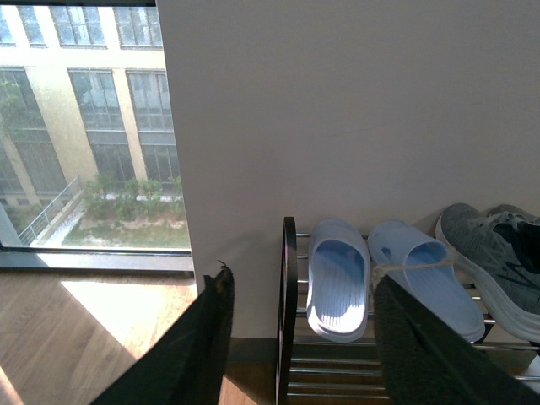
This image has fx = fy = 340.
How far are the gripper fingertips from the pale blue slide near x=338, y=257?
Options: 45cm | 80cm
45cm
